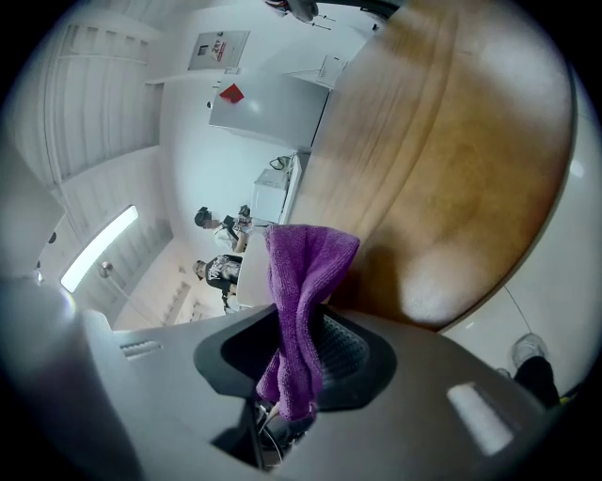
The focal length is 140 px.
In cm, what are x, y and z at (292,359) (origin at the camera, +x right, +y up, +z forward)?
(-0.5, -7.8, 7.4)

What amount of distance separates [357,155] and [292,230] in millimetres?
126

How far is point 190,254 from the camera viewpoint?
2586mm

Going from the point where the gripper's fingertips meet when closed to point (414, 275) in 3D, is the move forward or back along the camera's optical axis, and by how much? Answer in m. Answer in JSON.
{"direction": "back", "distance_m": 0.037}

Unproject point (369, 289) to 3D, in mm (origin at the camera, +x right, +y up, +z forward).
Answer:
(56, -42, 103)

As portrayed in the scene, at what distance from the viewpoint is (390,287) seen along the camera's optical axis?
0.084 m

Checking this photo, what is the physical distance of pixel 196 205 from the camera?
199.1 cm

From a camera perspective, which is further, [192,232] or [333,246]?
[192,232]

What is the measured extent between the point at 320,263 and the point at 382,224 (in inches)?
2.28

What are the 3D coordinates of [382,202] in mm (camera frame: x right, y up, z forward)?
(67, 28, 105)

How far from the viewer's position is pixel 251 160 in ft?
5.462

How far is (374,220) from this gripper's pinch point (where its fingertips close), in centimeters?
9.7

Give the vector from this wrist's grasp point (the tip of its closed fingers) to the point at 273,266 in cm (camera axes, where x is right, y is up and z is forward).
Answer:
(-1.2, 3.2, -0.7)

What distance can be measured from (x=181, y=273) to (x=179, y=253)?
33.26 inches

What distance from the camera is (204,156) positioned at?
1565mm

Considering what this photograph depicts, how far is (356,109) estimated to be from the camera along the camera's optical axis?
0.531ft

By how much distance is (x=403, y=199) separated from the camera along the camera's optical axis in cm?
8.6

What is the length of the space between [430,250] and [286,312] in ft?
0.308

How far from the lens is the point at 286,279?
95 mm

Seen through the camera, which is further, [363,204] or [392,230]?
[363,204]

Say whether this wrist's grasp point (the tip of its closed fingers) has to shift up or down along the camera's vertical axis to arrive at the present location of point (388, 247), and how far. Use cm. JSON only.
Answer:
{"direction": "up", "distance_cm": 4.5}

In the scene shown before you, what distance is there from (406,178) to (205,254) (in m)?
3.243

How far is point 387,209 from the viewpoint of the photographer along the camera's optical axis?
99mm

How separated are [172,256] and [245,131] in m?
3.267

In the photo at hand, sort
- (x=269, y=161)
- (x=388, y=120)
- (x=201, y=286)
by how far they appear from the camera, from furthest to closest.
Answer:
1. (x=201, y=286)
2. (x=269, y=161)
3. (x=388, y=120)

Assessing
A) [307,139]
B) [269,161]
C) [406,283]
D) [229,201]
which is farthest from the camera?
[229,201]
